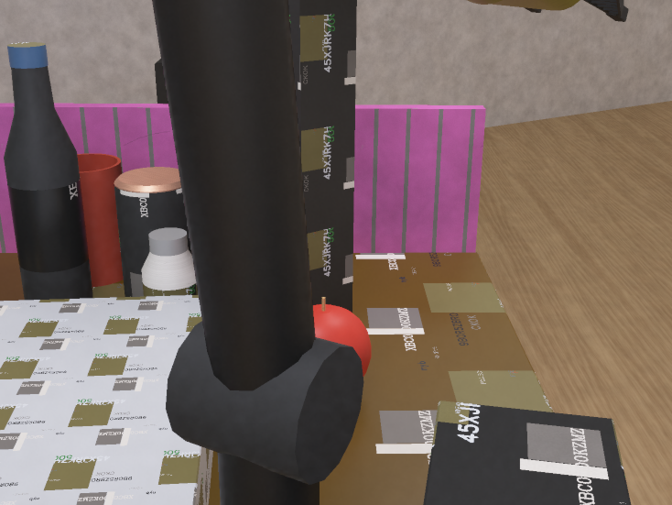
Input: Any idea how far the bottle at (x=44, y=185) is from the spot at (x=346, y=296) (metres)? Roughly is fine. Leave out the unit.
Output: 0.27
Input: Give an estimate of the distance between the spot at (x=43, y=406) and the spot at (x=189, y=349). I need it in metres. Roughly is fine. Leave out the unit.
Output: 0.22
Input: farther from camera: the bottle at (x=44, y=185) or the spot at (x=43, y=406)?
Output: bottle at (x=44, y=185)
